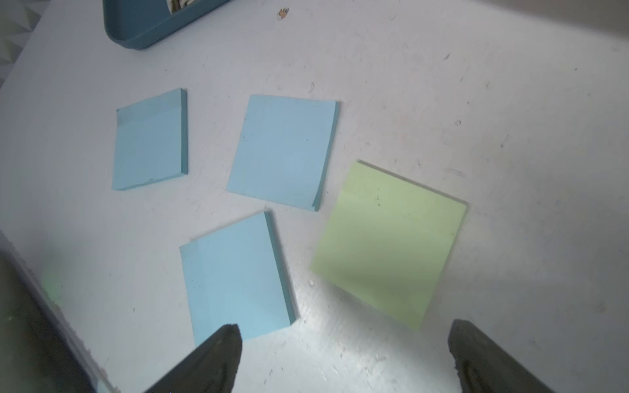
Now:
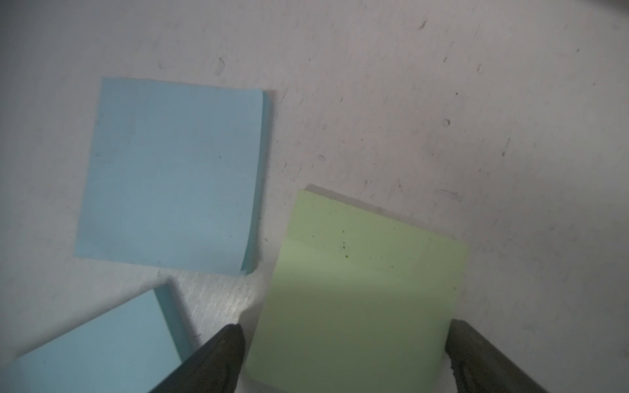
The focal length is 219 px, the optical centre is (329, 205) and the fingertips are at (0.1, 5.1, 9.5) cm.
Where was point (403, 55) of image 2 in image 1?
[430, 77]
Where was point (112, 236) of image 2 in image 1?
[245, 181]
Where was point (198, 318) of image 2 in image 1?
[283, 235]
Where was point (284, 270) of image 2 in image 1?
[338, 210]
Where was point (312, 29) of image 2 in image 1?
[369, 63]
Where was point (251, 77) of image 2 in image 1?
[329, 93]
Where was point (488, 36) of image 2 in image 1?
[497, 61]
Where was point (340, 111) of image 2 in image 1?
[383, 115]
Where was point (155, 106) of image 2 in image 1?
[274, 110]
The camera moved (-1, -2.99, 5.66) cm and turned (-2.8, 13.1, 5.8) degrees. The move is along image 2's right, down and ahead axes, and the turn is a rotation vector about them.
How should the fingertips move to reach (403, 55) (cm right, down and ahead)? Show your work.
In image 1: (430, 77)
Lens distortion: small
With the camera's turn undone = (430, 77) rotated by (2.8, -13.1, -5.8) degrees = (363, 65)
Parallax in x = 363 − 403 = -40 px
Pixels from centre = 363 − 329 = 34 px
Depth = (focal length × move right − pixels from centre × move ahead) ÷ parallax = (219 × (-1) − 34 × 5.66) ÷ (-40) = (-219 − 192.44) ÷ (-40) = -411.44 ÷ (-40) = 10.3 cm
Right of the camera ≈ 3.4 cm
Down from the camera ≈ -6.6 cm
From the fingertips = (right, down, depth) − fingertips = (3.4, -6.6, 10.3) − (0.1, 5.1, 9.5) = (3.3, -11.7, 0.8) cm
Between the fingers? no
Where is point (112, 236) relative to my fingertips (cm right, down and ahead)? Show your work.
In image 1: (245, 181)
Lens distortion: small
With the camera's turn undone = (245, 181) rotated by (2.8, -13.1, -5.8) degrees = (177, 179)
Parallax in x = 177 − 112 = 65 px
Pixels from centre = 177 − 329 = -152 px
Depth = (focal length × move right − pixels from centre × move ahead) ÷ parallax = (219 × (-1) − (-152) × 5.66) ÷ 65 = (-219 − (-860.32)) ÷ 65 = 641.32 ÷ 65 = 9.9 cm
Right of the camera = (x − centre x) × depth ÷ focal length = (112 − 329) × 9.9 ÷ 219 = -9.8 cm
Down from the camera = (y − centre y) × depth ÷ focal length = (236 − 205) × 9.9 ÷ 219 = 1.4 cm
From the fingertips = (right, down, depth) − fingertips = (-9.8, 1.4, 9.9) − (0.1, 5.1, 9.5) = (-9.9, -3.7, 0.4) cm
Between the fingers? no
